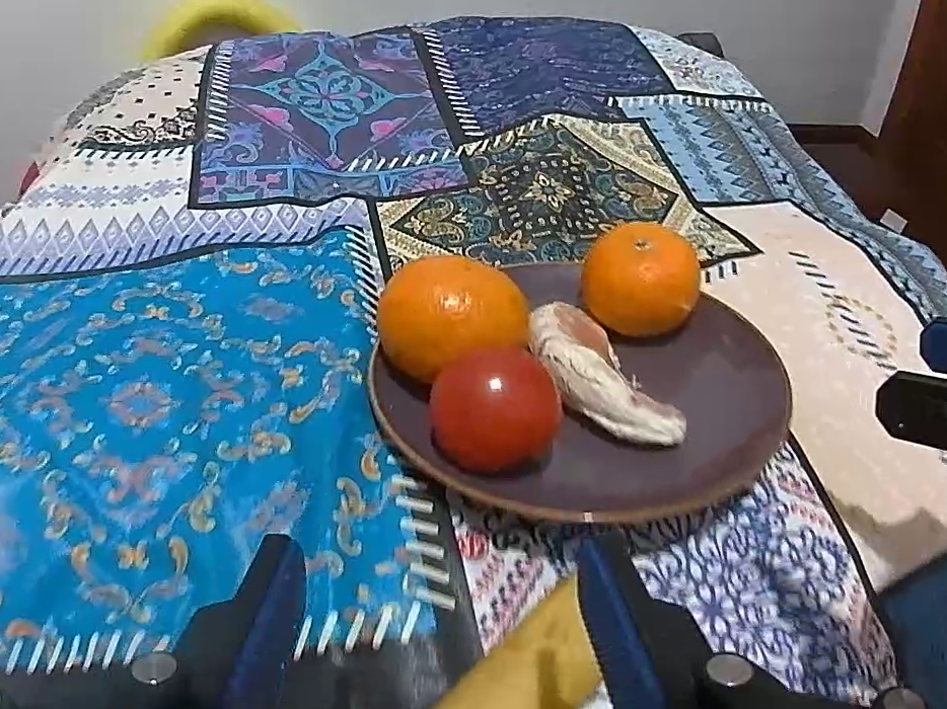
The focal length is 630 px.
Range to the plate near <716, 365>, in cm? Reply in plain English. Along the camera's viewing axis, the plate near <716, 365> is 28.9 centimeters out.
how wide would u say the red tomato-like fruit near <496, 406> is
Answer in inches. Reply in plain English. The red tomato-like fruit near <496, 406> is approximately 1.9 inches in width.
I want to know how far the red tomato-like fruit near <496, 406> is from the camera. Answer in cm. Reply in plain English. From the viewpoint of this photo, the red tomato-like fruit near <496, 406> is 22.0 centimeters away.
